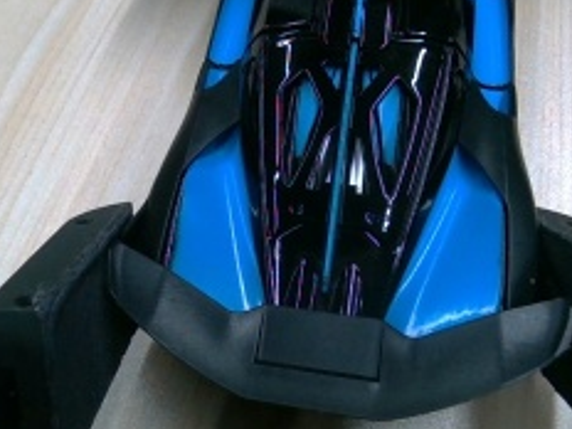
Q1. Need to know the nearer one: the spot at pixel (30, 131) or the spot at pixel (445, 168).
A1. spot at pixel (445, 168)

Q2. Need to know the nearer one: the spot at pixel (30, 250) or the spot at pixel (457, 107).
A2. spot at pixel (457, 107)

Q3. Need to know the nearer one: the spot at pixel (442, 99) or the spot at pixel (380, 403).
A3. spot at pixel (380, 403)

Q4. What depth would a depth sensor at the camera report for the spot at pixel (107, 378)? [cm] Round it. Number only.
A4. 8

